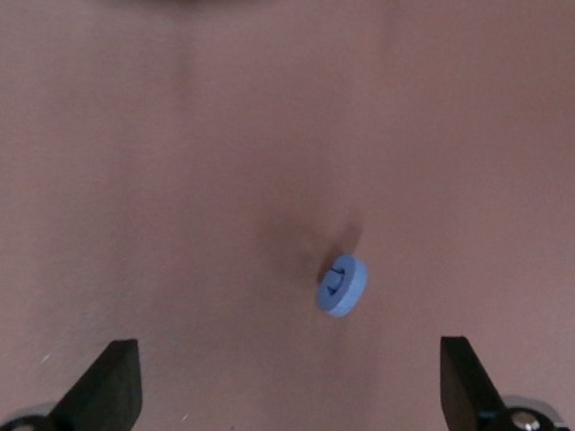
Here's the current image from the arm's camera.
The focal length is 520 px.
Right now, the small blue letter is 93 mm from the gripper tips.
